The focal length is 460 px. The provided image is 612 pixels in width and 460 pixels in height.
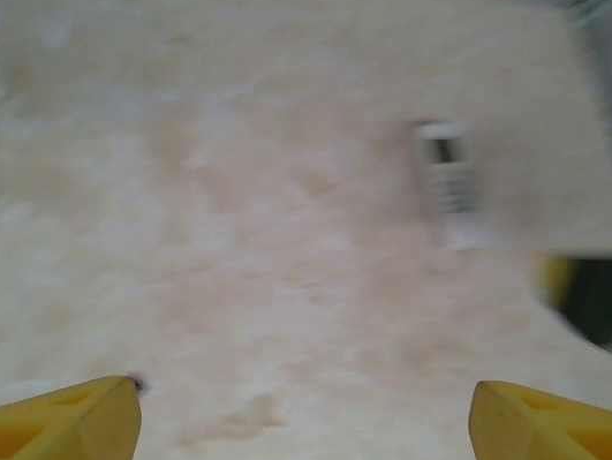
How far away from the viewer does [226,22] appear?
1.332 ft

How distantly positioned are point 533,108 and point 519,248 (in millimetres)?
196

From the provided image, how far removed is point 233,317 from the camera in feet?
1.123

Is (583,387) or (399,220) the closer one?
(399,220)

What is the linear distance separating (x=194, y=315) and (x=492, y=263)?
31.3 cm

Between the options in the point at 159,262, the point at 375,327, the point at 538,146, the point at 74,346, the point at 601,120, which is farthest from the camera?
the point at 601,120

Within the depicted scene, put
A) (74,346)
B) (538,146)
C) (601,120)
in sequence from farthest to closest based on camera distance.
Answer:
(601,120) > (538,146) > (74,346)

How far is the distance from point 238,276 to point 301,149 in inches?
5.13

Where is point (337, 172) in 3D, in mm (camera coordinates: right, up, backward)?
(28, 53, -417)

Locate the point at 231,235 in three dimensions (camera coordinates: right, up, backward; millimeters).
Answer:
(-59, -5, -358)

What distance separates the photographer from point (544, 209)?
533mm

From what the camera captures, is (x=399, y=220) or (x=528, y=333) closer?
(x=399, y=220)

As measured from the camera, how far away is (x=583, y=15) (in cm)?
72.4

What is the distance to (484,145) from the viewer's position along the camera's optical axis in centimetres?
51.5

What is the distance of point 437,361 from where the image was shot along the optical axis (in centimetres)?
41.3

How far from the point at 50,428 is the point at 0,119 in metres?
0.313

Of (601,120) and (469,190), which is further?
(601,120)

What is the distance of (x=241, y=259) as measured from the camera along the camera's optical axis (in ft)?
1.170

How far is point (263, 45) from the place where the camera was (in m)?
0.417

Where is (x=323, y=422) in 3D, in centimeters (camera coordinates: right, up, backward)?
(1.4, -15.1, -35.2)

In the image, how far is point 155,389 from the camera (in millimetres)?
306

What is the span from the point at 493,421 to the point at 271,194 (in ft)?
1.025

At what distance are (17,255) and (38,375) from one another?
3.08 inches
